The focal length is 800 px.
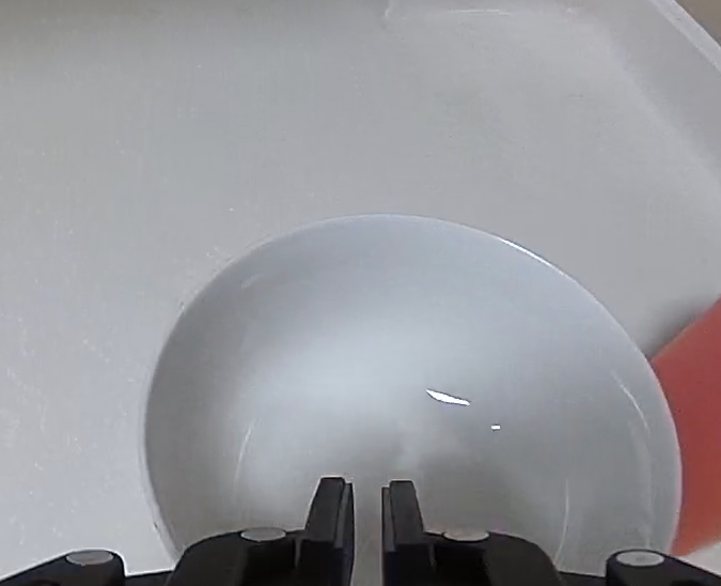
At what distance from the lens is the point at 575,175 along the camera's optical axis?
1.388 ft

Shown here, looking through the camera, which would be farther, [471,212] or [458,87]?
[458,87]

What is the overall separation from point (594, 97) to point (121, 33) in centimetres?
29.1

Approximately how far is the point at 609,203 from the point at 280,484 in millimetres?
244

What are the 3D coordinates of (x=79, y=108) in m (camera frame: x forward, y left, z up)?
(0.391, 0.147, 0.097)

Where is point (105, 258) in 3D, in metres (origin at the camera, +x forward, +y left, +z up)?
(0.335, 0.111, 0.016)

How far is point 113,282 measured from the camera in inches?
12.93

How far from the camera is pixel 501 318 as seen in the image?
277 millimetres

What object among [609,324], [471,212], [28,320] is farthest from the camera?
[471,212]

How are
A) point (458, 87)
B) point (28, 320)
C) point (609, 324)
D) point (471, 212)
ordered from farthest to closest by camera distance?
1. point (458, 87)
2. point (471, 212)
3. point (28, 320)
4. point (609, 324)

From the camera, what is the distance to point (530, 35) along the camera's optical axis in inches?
19.98

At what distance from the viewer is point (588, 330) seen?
260 mm

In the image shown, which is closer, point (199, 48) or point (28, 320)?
point (28, 320)

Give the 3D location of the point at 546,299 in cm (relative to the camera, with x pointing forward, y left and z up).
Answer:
(26.9, -6.4, -0.2)

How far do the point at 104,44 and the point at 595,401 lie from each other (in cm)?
33.6

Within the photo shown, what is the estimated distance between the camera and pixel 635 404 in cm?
24.2

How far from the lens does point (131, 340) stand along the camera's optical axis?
1.025 feet

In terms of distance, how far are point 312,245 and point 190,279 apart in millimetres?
93

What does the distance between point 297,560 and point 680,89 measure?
0.440m

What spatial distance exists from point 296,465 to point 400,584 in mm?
180

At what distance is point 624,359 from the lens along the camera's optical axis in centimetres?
24.8

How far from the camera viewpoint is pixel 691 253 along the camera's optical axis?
0.400m
